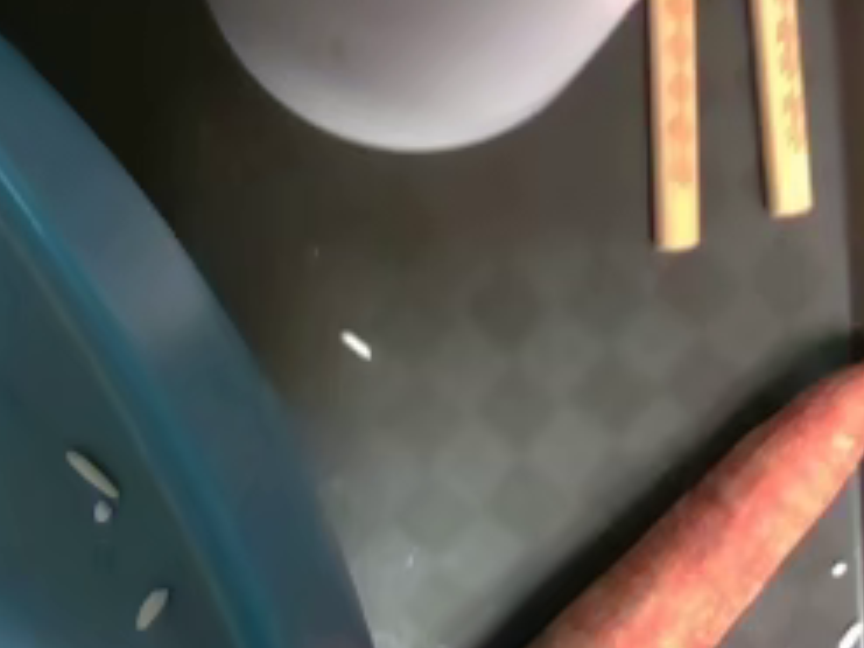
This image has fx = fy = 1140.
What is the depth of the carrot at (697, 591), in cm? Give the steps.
Actual size: about 2.1 cm
Endpoints: (640, 540), (734, 624)
Size in the image = sqrt((734 - 640)^2 + (624 - 540)^2) = 126 px
Distance from the camera = focal length * actual size / size in the image = 1140 * 2.1 / 126 = 19.0 cm
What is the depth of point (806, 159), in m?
0.204
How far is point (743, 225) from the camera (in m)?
0.208
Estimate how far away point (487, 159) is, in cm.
20.2
